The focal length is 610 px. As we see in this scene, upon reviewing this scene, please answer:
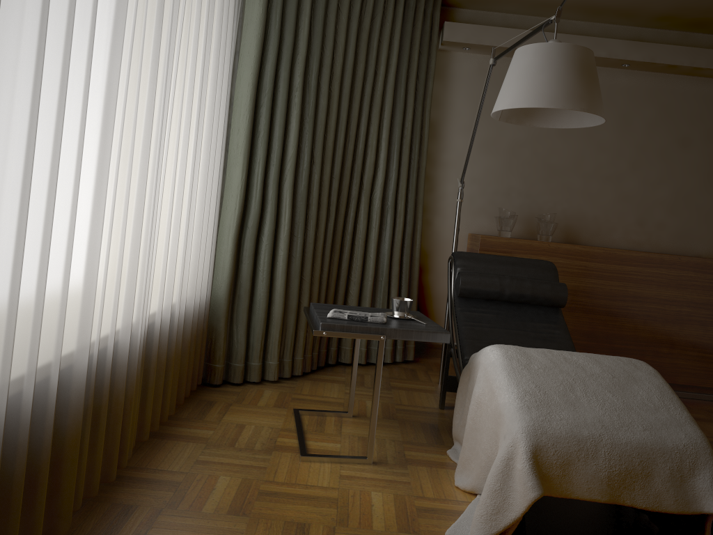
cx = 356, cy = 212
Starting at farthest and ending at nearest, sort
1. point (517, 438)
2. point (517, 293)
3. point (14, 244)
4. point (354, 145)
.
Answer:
point (354, 145), point (517, 293), point (517, 438), point (14, 244)

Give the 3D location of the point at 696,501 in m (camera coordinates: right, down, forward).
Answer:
(0.98, 0.83, 1.77)

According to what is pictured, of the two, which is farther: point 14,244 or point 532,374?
point 532,374

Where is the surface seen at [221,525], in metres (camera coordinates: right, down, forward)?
(-0.39, 0.91, 1.79)

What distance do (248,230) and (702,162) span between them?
326cm

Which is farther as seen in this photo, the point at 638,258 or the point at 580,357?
the point at 638,258

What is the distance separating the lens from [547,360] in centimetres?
217

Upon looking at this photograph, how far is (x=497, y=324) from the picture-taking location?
121 inches

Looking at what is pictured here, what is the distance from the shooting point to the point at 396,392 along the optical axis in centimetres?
336

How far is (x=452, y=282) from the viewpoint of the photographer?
332 centimetres

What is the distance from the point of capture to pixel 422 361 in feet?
13.7

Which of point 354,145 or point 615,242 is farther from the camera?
point 615,242

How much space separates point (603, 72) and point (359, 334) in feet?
9.96

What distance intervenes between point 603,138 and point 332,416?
110 inches

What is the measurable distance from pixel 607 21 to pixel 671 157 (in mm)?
1055

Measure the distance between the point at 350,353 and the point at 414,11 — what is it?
2.23 meters

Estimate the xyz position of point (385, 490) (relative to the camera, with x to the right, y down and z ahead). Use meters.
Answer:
(0.10, 0.96, 2.13)

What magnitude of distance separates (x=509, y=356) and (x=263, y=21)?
201 centimetres

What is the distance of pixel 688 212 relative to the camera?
4.35m

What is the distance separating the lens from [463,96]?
436 centimetres

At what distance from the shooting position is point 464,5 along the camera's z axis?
4280mm

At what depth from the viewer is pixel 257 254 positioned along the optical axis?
127 inches

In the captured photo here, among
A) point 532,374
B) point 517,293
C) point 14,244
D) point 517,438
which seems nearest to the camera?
point 14,244
